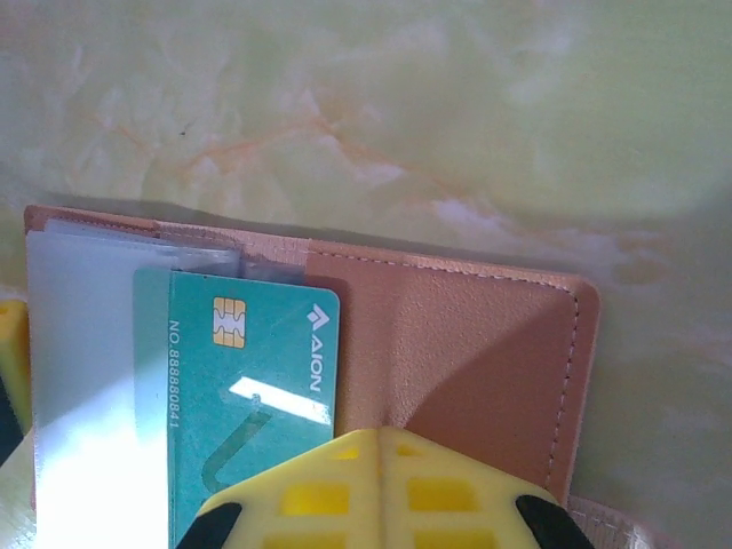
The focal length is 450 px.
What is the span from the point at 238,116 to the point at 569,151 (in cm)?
7.5

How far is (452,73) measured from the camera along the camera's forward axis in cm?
8.6

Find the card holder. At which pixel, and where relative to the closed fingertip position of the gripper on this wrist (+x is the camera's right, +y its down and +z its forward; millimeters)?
[456,355], offset (16, -21, -5)

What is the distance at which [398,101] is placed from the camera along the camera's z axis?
9.1 cm

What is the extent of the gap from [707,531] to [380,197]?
0.084 meters

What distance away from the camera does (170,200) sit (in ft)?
0.390

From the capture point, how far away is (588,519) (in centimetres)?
8.3

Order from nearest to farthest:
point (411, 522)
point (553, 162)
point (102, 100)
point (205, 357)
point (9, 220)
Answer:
point (411, 522) → point (553, 162) → point (205, 357) → point (102, 100) → point (9, 220)

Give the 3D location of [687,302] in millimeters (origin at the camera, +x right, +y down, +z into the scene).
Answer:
(54, 5, 74)

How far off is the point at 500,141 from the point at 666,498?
0.232 ft

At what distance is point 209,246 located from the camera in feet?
0.363

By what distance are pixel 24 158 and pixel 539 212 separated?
15.8cm

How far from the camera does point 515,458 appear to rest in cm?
8.6

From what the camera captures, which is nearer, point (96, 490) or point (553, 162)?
point (553, 162)

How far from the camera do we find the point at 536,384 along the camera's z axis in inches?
3.27

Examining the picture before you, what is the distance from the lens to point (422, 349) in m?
0.091

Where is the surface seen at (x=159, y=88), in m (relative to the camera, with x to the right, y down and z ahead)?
(-0.056, -0.050, 0.117)

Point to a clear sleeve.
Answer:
[86, 333]
